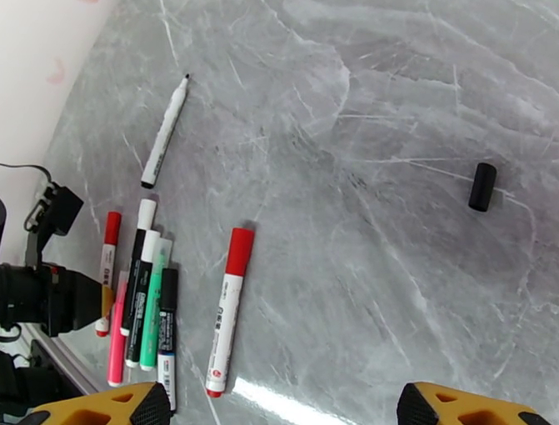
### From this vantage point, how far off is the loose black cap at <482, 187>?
20.7 cm

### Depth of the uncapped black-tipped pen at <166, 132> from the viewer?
36.1 cm

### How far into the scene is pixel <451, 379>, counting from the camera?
19.8 cm

